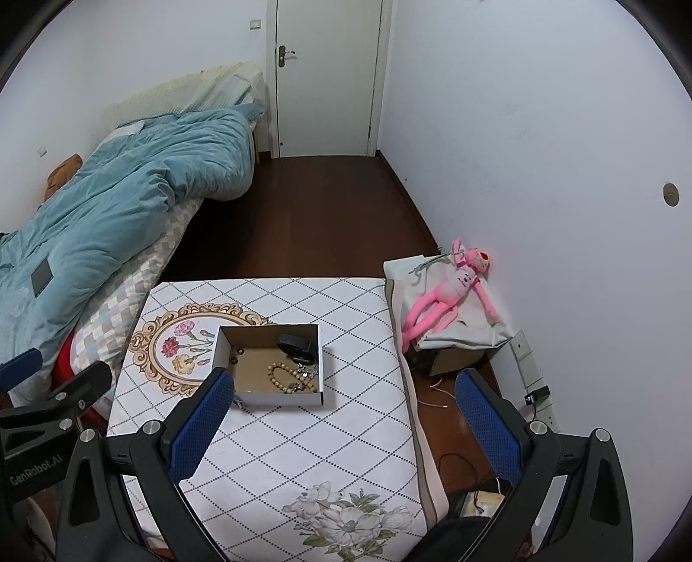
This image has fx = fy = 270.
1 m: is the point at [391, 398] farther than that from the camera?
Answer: no
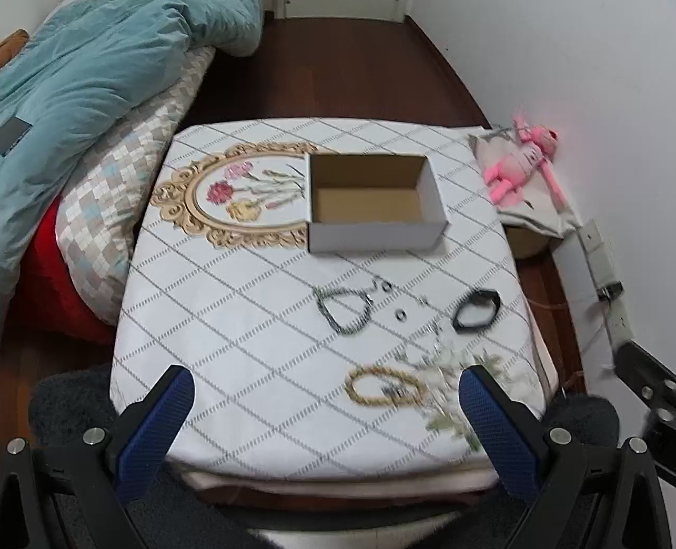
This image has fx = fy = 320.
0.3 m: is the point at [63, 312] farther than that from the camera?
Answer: yes
